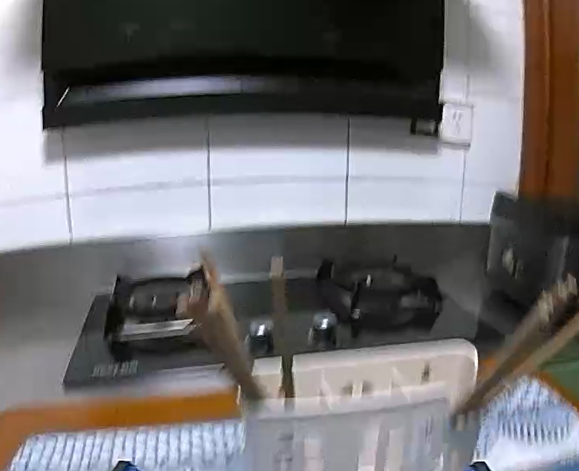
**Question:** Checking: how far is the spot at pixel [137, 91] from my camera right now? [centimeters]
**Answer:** 98.3cm.

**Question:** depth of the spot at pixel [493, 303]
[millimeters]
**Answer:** 978mm.

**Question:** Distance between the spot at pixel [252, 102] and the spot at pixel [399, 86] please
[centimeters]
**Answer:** 34.7cm.

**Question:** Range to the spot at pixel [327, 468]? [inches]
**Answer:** 12.5in.

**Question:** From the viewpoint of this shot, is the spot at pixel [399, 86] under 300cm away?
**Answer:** Yes.

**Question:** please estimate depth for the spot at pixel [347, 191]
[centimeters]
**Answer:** 118.5cm.

